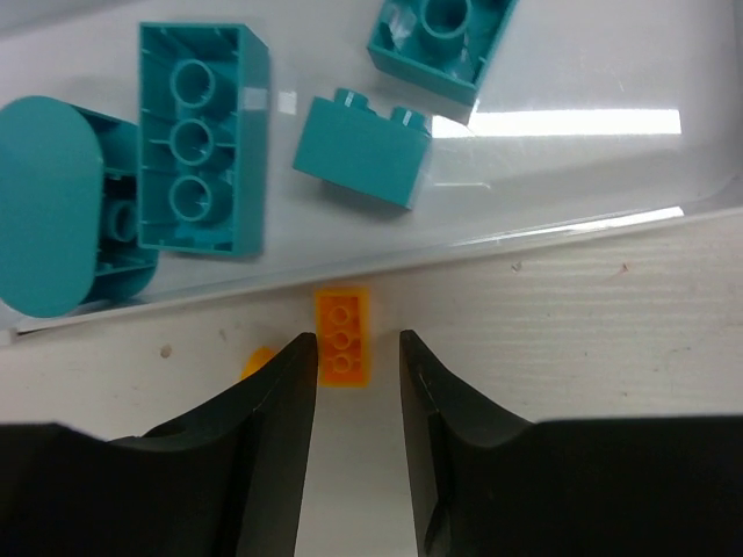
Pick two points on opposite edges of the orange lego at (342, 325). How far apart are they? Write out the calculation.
Real size ≈ 3.2 cm
Edges: (340, 288), (346, 385)
Size in pixels = √((346 − 340)² + (385 − 288)²) = 97 px
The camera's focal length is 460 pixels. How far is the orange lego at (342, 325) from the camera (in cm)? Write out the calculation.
Depth = focal length × real size / size in pixels = 460 × 3.2 / 97 = 15.2 cm
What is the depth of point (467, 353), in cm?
15.3
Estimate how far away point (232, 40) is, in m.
0.127
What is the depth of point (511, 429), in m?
0.069
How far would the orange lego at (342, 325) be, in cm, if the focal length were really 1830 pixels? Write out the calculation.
Depth = focal length × real size / size in pixels = 1830 × 3.2 / 97 = 60.4 cm
